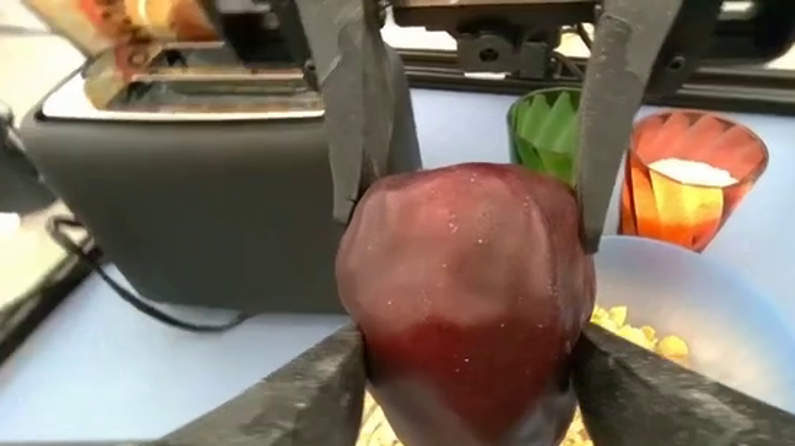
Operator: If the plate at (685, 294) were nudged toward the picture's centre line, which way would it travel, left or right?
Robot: left
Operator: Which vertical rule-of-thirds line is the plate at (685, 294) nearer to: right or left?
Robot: right
